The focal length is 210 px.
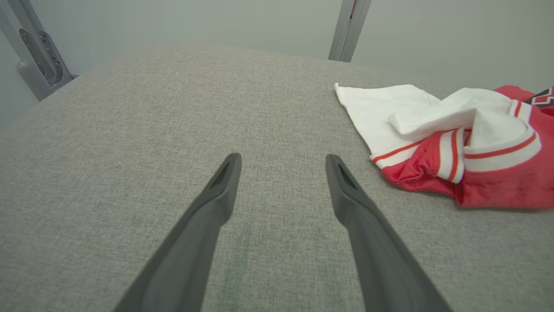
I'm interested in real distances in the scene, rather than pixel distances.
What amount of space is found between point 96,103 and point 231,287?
0.234 m

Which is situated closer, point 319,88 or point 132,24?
point 319,88

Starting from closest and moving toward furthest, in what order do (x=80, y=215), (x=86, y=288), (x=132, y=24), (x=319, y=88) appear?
(x=86, y=288) < (x=80, y=215) < (x=319, y=88) < (x=132, y=24)

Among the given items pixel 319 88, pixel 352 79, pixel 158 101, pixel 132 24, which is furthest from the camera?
pixel 132 24

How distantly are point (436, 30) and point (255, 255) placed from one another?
0.768 metres

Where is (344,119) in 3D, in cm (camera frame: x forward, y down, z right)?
(22.5, -3.1, 7.2)

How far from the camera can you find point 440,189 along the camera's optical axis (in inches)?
6.32

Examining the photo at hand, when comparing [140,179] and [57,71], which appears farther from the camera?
[57,71]

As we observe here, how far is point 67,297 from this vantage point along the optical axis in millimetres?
107

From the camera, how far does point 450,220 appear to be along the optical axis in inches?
6.10

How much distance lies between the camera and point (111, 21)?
647mm

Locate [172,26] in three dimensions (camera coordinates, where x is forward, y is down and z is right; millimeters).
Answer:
(644, -380, -323)

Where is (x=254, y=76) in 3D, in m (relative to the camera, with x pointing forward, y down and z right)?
(0.278, -0.095, -0.029)

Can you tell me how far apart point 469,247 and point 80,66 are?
1.148m

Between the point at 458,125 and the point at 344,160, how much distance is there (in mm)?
92

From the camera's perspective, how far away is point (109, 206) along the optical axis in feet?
0.465

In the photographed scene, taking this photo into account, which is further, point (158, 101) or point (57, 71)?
point (57, 71)

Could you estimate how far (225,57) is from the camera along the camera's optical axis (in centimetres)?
32.2

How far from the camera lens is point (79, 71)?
78.5 centimetres

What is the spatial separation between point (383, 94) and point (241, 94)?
0.571ft

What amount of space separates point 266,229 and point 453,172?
0.142 m

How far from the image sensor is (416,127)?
19.9 cm

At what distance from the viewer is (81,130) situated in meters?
0.190
